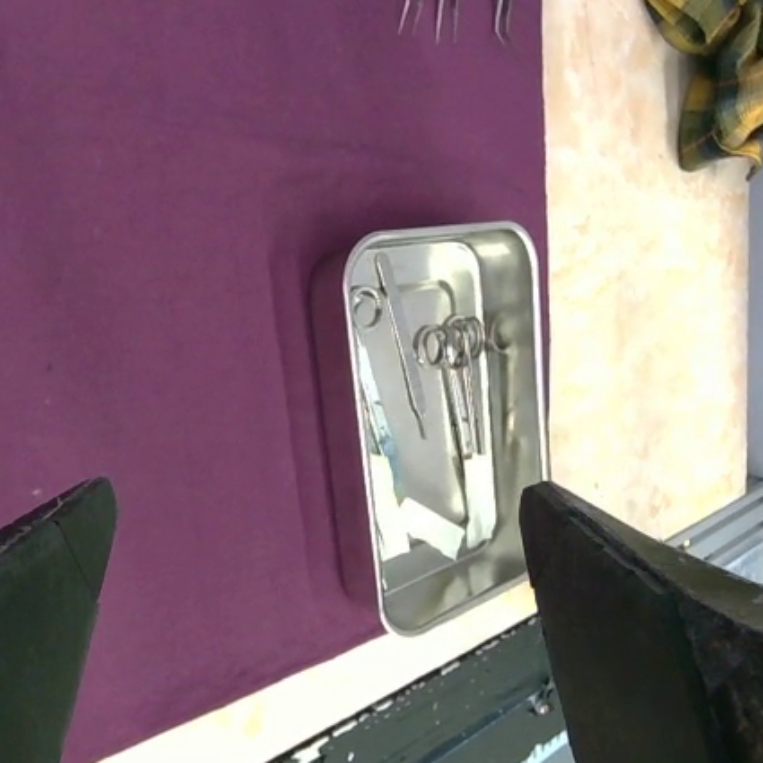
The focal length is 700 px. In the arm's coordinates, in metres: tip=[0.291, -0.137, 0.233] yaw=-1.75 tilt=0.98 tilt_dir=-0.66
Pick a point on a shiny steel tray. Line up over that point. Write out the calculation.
Shiny steel tray: at (422, 499)
Going straight down, the gripper lands at: (62, 436)
Offset right in the image ≈ 0.237 m
Offset up in the image ≈ -0.056 m
Image right, in the arm's axes = (cos(yaw), sin(yaw)) = (cos(-1.75), sin(-1.75)) = (-0.178, -0.984)
Image up, in the arm's axes = (-sin(yaw), cos(yaw)) = (0.984, -0.178)
Move = offset right * image right + offset up * image up = 0.237 * (-0.178, -0.984) + (-0.056) * (0.984, -0.178) = (-0.097, -0.223) m
New position = tip + move = (0.291, -0.137) + (-0.097, -0.223) = (0.194, -0.360) m
Length of the move = sqrt((-0.097)^2 + (-0.223)^2) = 0.243 m
Lined up to begin with (within 0.02 m)? 0.243 >= 0.02, so no
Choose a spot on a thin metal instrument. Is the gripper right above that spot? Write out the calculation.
Thin metal instrument: at (395, 309)
Going straight down, the gripper lands at: (62, 436)
Offset right in the image ≈ 0.207 m
Offset up in the image ≈ 0.070 m
Image right, in the arm's axes = (cos(yaw), sin(yaw)) = (cos(-1.75), sin(-1.75)) = (-0.178, -0.984)
Image up, in the arm's axes = (-sin(yaw), cos(yaw)) = (0.984, -0.178)
Move = offset right * image right + offset up * image up = 0.207 * (-0.178, -0.984) + 0.070 * (0.984, -0.178) = (0.032, -0.216) m
New position = tip + move = (0.291, -0.137) + (0.032, -0.216) = (0.323, -0.353) m
Length of the move = sqrt(0.032^2 + (-0.216)^2) = 0.218 m
Lined up (within 0.02 m)? 0.218 >= 0.02, so no
